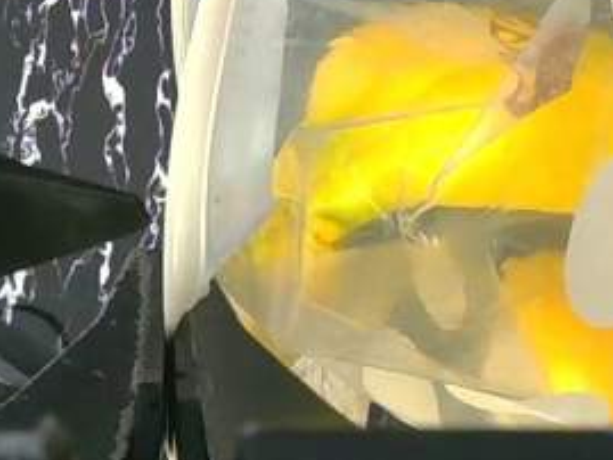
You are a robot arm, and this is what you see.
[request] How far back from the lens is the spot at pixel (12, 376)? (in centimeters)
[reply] 60.3 centimeters
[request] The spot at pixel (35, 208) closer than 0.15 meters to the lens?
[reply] no
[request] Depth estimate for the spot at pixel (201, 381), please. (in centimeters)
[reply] 9.3 centimeters
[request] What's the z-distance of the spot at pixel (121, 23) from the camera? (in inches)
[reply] 21.5 inches
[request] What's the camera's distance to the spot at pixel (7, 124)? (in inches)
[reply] 24.5 inches
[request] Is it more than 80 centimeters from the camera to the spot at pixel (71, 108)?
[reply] no
